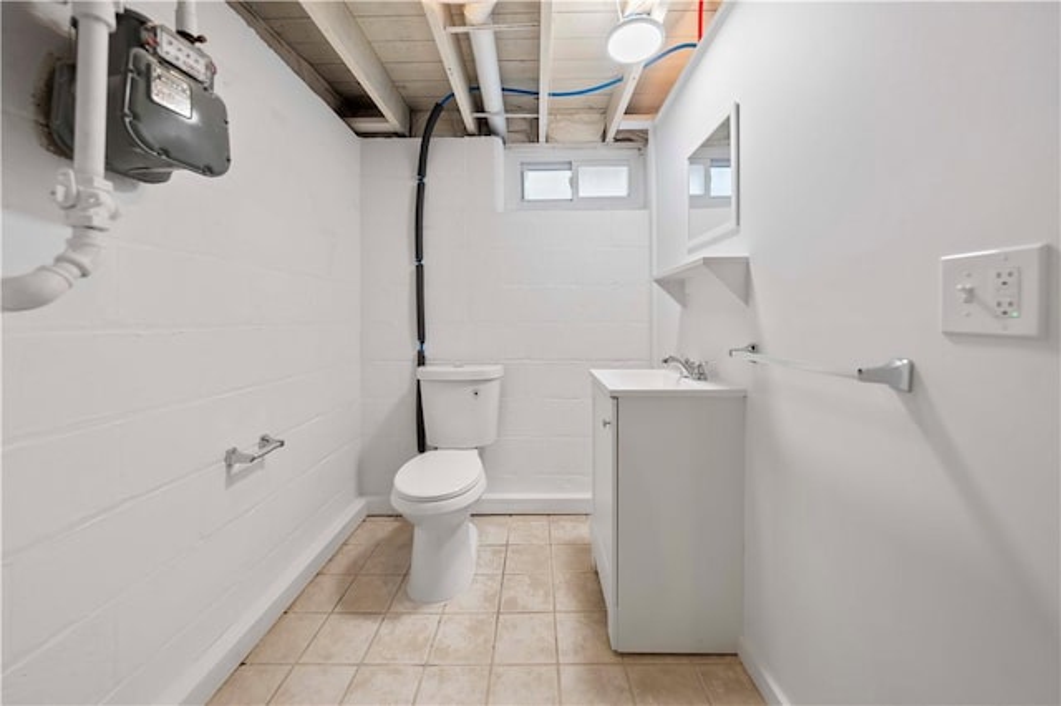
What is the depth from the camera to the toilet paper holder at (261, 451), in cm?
144.3
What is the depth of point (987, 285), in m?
0.61
